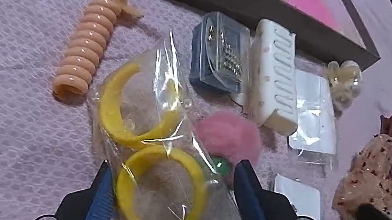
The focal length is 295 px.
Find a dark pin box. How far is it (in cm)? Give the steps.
Pixel: (218, 54)
Endpoints: (191, 51), (247, 57)
Size in the image = √((247 - 191)² + (57 - 51)²) = 56 px
True size ≈ 3.5 cm
Distance = focal length × true size / size in the image = 295 × 3.5 / 56 = 18.4 cm
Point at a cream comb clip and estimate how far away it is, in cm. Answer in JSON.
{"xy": [275, 75], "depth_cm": 16.9}
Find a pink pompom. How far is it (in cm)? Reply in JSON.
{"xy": [230, 137], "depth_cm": 13.5}
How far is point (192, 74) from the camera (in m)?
0.176
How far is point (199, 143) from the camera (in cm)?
11.4
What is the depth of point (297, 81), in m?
0.214
